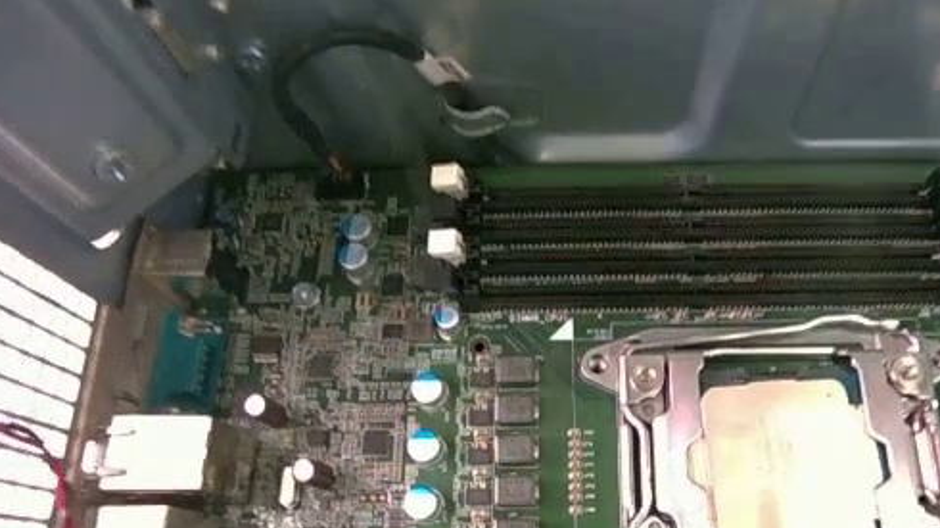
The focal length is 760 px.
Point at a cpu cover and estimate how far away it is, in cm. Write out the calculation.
Position in the image: (787, 469)
Endpoints: (688, 474), (880, 462)
Span in the image = sqrt((880 - 688)**2 + (474 - 462)**2) = 192 px
Actual span ~ 4.8 cm
Distance = focal length * actual span / span in the image = 760 * 4.8 / 192 = 19.0 cm
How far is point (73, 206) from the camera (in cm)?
15.6
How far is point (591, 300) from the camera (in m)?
0.21
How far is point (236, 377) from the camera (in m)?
0.20
